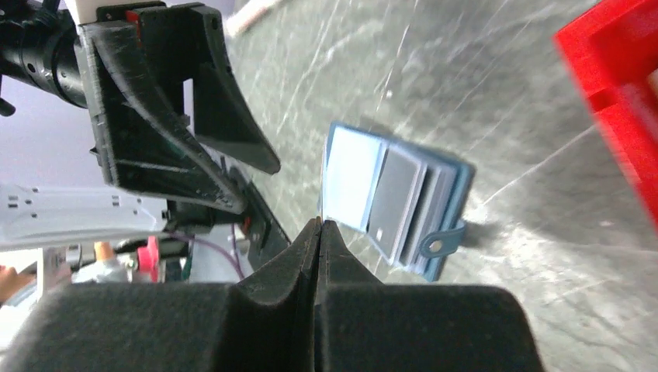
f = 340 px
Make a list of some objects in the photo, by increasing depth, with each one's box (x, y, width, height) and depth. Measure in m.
1. red box: [556, 0, 102, 229]; 0.130 m
2. blue wallet: [318, 122, 156, 159]; 0.269 m

